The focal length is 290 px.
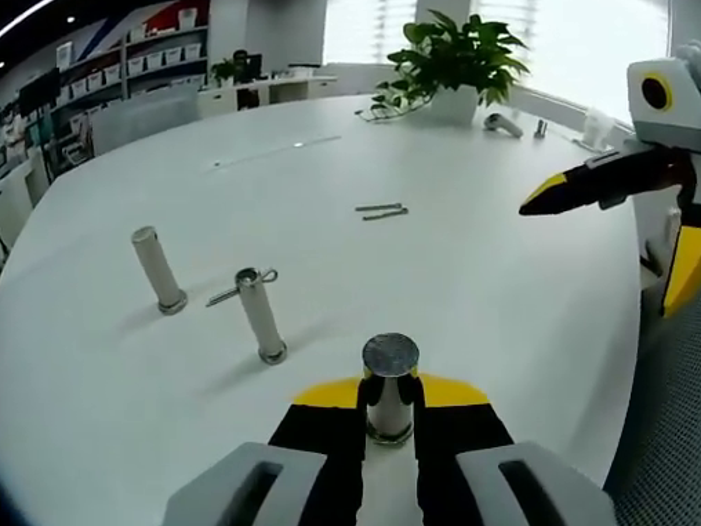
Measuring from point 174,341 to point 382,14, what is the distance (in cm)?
374.6

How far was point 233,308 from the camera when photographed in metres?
0.201

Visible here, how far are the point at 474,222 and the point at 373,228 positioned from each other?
114 millimetres

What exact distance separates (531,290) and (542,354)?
6.8 cm

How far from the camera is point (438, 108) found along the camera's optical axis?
74.1 cm

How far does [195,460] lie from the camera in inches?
4.46

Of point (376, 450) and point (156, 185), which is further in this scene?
point (156, 185)

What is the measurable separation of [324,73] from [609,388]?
4455 millimetres

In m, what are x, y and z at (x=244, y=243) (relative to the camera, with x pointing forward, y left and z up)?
(0.266, 0.101, 0.017)

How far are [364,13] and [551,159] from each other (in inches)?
138.79

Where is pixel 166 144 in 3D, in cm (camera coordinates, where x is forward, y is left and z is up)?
(60.8, 49.3, 29.8)

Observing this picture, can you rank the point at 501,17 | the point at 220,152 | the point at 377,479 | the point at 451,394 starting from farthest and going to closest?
the point at 501,17
the point at 220,152
the point at 377,479
the point at 451,394

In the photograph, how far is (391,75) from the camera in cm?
274.1

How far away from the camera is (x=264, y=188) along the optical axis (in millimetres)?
360

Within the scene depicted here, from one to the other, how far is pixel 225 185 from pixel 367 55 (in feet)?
11.588

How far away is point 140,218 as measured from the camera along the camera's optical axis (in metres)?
0.307

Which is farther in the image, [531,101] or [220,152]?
[531,101]

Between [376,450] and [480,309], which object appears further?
[480,309]

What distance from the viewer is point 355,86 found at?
3.229 metres

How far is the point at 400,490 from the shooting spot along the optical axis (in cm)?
10.7

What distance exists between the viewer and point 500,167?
0.462m

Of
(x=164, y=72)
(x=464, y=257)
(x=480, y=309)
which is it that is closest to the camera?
(x=480, y=309)

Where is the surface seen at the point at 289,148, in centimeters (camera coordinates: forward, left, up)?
(50.4, 11.7, 20.9)
